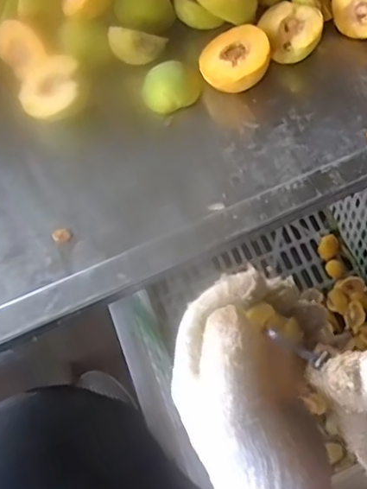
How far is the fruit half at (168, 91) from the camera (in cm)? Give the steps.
Edges: (141, 87), (202, 87)
Real size ≈ 5.8 cm
Size in the image = 202 − 141 = 61 px
Focal length ≈ 550 px
Depth = focal length × real size / size in the image = 550 × 5.8 / 61 = 52.3 cm
